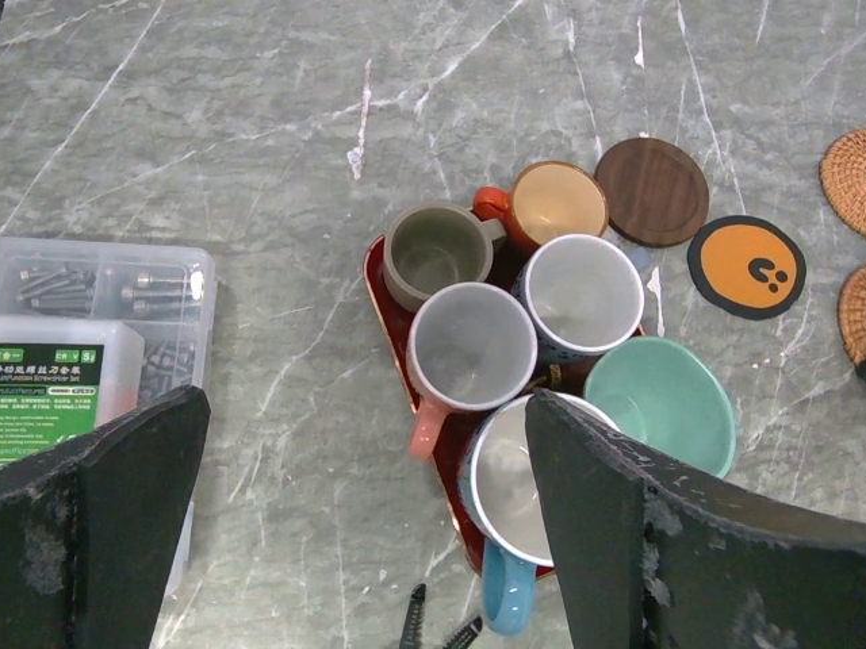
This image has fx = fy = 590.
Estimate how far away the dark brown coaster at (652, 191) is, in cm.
46.7
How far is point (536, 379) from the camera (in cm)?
40.0
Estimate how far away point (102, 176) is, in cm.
41.3
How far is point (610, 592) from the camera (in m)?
0.09
